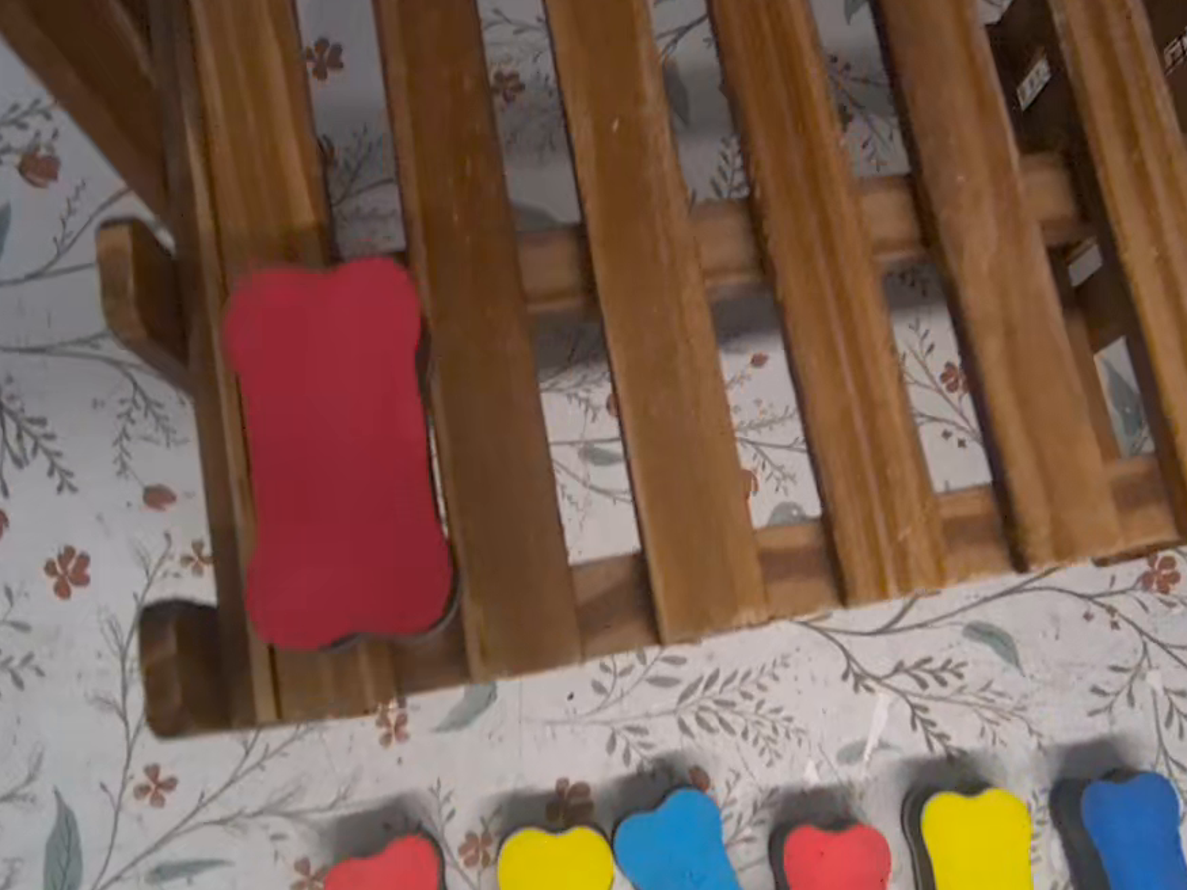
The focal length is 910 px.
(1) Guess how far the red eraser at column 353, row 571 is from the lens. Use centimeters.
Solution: About 17.0 centimeters
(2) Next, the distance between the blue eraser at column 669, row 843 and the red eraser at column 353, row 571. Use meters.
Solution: About 0.183 meters
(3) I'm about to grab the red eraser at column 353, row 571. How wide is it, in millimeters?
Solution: About 34 millimeters
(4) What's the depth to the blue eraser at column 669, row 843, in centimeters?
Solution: About 31.1 centimeters
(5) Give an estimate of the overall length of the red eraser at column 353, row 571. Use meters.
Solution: About 0.067 meters
